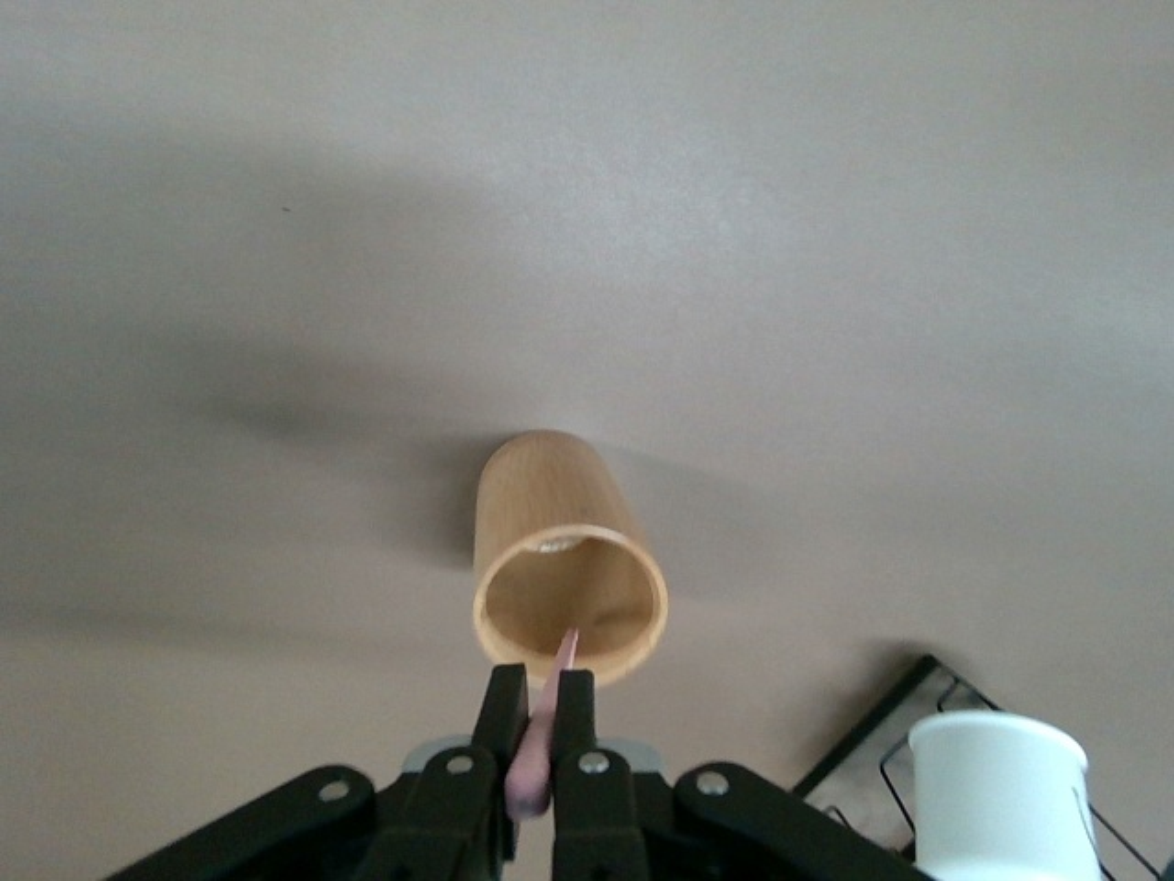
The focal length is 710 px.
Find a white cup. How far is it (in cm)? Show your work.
Pixel: (1000, 793)
Endpoints: (916, 795), (1086, 795)
Size in the image = 1086 − 916 = 170 px
Real size ≈ 8.7 cm
Depth = focal length × real size / size in the image = 710 × 8.7 / 170 = 36.3 cm
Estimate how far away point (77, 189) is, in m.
0.326
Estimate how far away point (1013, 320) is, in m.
0.411
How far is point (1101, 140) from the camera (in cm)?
38.3
